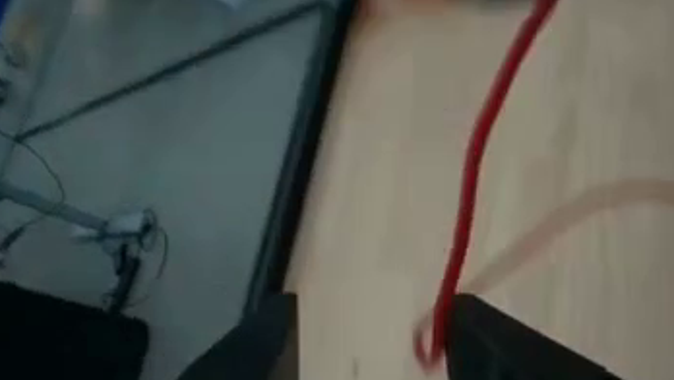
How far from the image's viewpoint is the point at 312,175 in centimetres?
49.2

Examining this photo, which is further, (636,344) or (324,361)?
(324,361)

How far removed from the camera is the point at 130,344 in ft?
6.70

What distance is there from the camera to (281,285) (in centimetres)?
46.4

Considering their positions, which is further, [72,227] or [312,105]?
[72,227]

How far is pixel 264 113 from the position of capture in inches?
82.92

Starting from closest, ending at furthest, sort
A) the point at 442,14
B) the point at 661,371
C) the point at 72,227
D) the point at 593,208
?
the point at 661,371
the point at 593,208
the point at 442,14
the point at 72,227

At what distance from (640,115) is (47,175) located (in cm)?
372.3

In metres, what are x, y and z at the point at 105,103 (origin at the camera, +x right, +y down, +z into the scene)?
(-1.224, -0.453, 3.301)

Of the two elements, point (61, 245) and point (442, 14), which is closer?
point (442, 14)

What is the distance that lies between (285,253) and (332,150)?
0.09 meters

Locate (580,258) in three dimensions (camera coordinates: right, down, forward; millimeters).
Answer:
(119, 34, 309)

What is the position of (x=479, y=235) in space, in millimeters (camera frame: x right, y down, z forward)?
(80, 26, 356)

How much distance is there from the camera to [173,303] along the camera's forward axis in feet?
6.78

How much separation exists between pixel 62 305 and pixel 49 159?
200.9 centimetres

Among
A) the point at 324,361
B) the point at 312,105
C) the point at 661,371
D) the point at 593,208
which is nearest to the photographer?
the point at 661,371

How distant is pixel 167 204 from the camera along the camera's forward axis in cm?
236.8

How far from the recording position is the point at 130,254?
2.42m

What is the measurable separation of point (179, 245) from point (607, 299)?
6.639 feet

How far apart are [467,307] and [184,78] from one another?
2.71 meters

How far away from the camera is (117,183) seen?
9.146 feet

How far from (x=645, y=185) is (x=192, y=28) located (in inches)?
108.68

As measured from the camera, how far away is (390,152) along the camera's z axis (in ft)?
1.44
